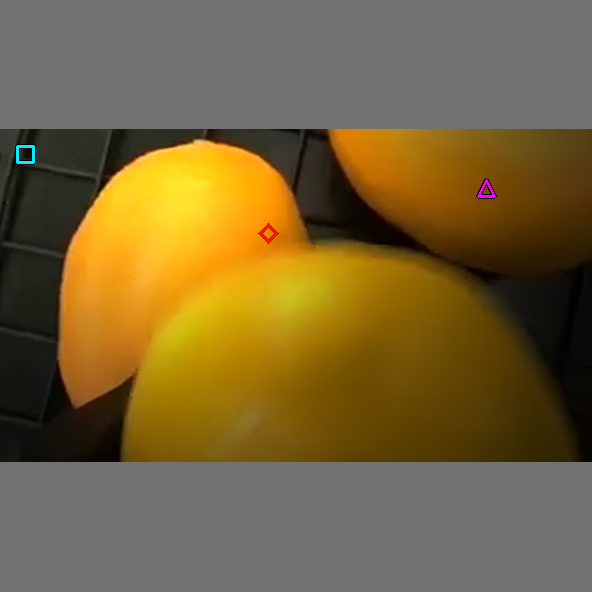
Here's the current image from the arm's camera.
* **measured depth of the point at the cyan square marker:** 16.6 centimeters
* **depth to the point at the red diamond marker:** 11.0 centimeters
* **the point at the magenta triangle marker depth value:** 10.6 centimeters
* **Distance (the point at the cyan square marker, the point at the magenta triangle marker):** 13.4 centimeters
